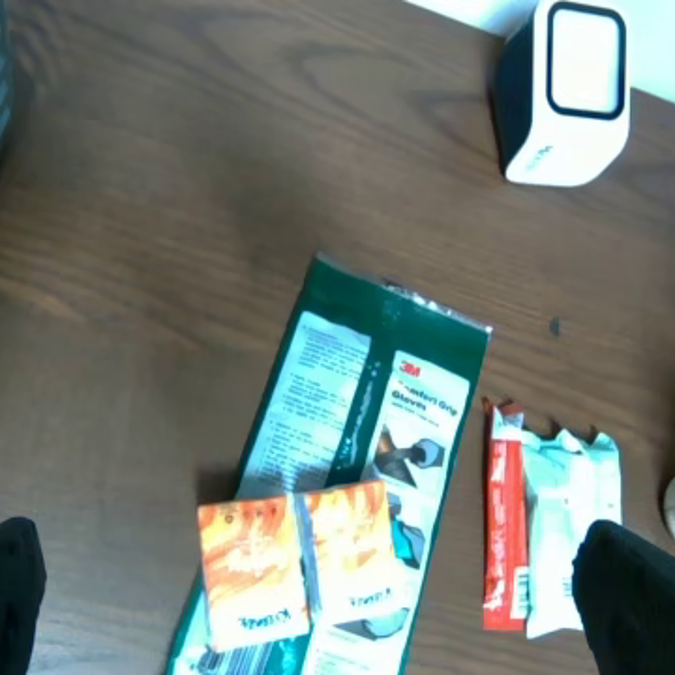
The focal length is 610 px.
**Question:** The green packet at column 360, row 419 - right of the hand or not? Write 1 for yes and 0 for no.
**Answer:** 1

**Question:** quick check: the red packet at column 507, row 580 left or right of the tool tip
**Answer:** right

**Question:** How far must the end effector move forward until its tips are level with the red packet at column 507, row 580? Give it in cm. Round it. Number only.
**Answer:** 22

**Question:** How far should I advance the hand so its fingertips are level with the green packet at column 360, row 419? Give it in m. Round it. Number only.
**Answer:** 0.27

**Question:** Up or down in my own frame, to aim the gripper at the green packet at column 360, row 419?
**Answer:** down

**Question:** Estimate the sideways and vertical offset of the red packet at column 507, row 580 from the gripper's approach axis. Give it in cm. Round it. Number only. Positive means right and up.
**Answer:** 13, -24

